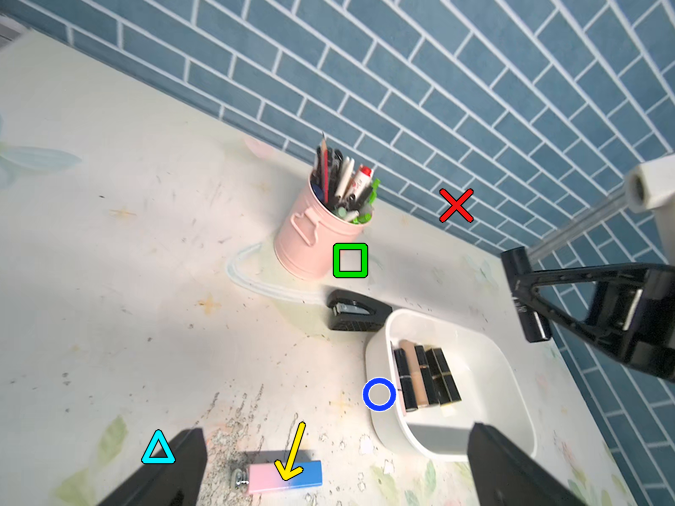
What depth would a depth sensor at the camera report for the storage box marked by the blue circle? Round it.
31 centimetres, roughly.
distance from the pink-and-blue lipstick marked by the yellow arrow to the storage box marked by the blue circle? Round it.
Approximately 12 centimetres.
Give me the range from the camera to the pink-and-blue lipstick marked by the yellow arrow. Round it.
Maybe 24 centimetres.
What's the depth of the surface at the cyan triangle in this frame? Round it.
Around 22 centimetres.
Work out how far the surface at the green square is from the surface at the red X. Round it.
Roughly 39 centimetres.
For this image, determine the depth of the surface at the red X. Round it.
Maybe 72 centimetres.
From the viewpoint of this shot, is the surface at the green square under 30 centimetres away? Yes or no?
No.
